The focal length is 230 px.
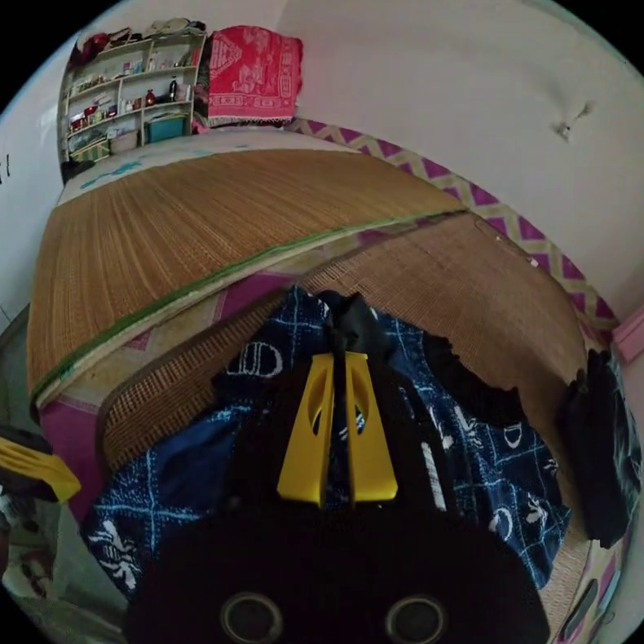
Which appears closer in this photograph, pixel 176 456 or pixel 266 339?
pixel 176 456

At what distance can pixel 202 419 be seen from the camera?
222 millimetres

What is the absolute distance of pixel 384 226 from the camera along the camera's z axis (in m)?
0.703

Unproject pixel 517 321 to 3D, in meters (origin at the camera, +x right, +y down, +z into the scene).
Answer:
(0.616, -0.024, 0.573)

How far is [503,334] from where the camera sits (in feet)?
1.654

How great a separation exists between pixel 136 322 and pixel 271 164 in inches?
38.73

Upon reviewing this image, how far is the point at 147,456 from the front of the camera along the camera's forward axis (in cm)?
17.9

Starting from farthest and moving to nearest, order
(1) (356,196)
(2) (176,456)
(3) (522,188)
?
(3) (522,188) > (1) (356,196) > (2) (176,456)

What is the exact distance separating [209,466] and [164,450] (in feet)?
0.175

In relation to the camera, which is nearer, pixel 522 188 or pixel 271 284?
pixel 271 284

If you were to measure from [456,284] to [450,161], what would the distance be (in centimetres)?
160.5

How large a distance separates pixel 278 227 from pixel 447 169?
1.764 metres

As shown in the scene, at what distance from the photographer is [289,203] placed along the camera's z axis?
0.664 metres

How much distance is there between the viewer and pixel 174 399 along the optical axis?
0.251 meters

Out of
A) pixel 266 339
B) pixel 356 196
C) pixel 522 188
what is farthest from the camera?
pixel 522 188

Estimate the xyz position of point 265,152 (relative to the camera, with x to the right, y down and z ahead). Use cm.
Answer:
(-33.4, -96.4, 112.5)

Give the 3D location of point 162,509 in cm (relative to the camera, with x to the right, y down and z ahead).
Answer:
(-17.2, 18.1, 15.4)

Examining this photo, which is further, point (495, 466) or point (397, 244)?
point (397, 244)

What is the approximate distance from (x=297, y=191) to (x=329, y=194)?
11.8 cm

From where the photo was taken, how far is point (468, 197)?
148.7 cm

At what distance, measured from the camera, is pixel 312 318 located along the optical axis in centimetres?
34.6

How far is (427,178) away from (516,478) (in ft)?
6.826

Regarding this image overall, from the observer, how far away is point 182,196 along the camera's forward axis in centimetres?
61.8
